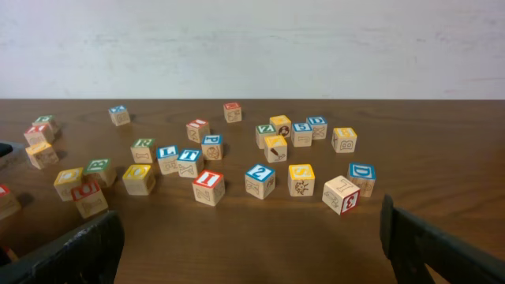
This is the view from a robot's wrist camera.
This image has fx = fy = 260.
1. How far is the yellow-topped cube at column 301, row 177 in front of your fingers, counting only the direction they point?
About 20 centimeters.
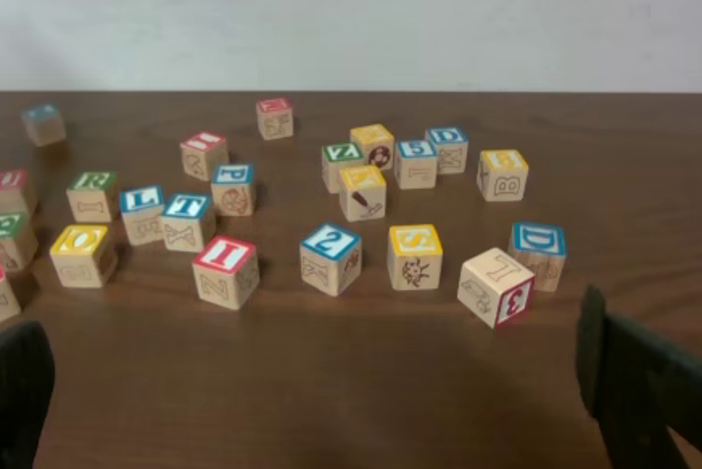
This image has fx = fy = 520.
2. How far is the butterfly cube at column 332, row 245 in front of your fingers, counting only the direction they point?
About 21 centimeters.
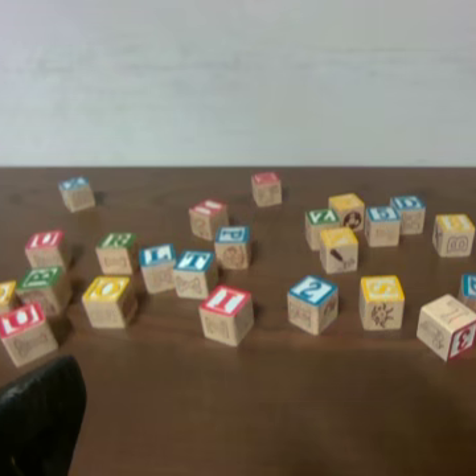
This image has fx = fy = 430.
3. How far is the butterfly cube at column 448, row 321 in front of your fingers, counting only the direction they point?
About 17 centimeters.
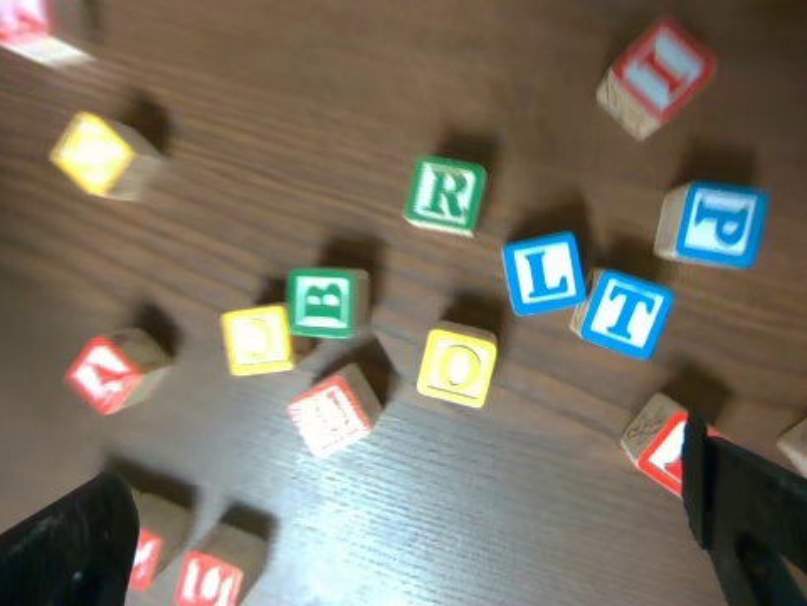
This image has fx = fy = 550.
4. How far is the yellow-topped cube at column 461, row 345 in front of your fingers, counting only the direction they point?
About 14 centimeters.
